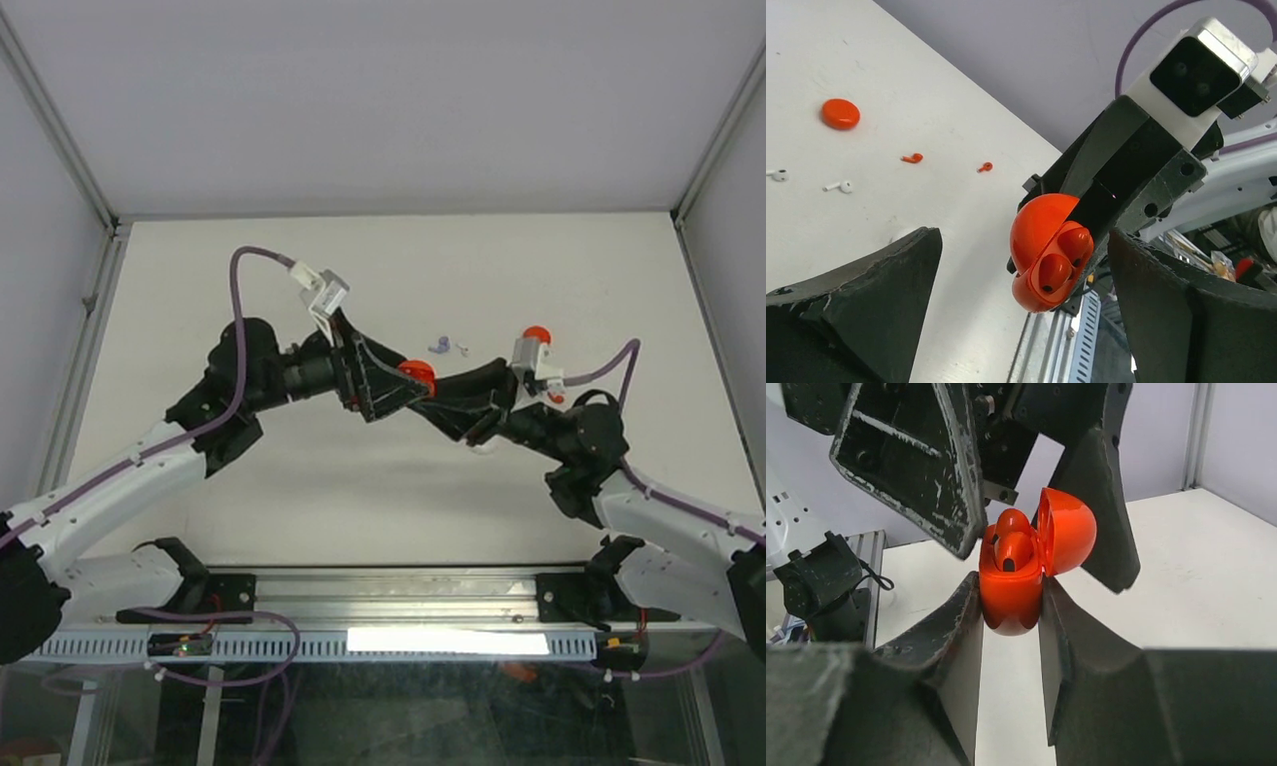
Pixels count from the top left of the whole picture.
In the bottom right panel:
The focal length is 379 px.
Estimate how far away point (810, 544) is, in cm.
43.3
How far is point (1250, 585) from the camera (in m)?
0.54
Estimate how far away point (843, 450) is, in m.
0.15
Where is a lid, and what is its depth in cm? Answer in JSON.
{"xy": [1068, 533], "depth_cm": 11.3}
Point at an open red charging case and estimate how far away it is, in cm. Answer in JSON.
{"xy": [1013, 582], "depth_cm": 11.2}
